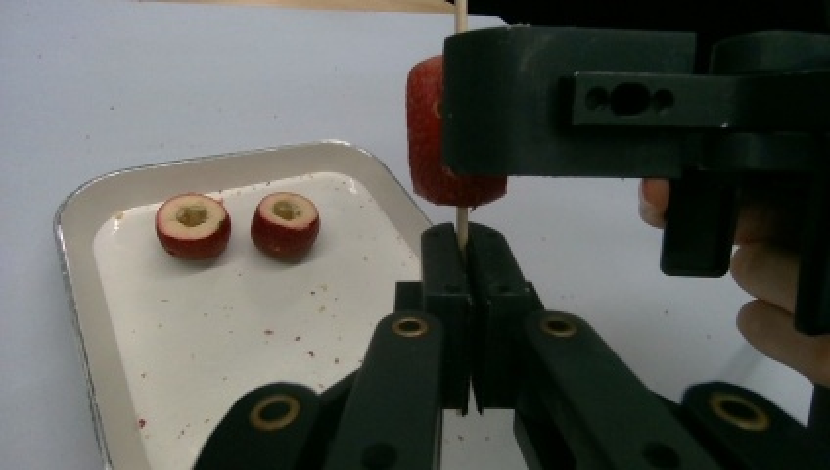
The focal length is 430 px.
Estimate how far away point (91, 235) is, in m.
0.179
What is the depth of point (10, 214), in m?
0.180
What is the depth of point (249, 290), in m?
0.184
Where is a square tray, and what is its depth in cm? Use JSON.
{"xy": [200, 329], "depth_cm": 16.7}
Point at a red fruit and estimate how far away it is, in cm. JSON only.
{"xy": [190, 216], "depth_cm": 18.5}
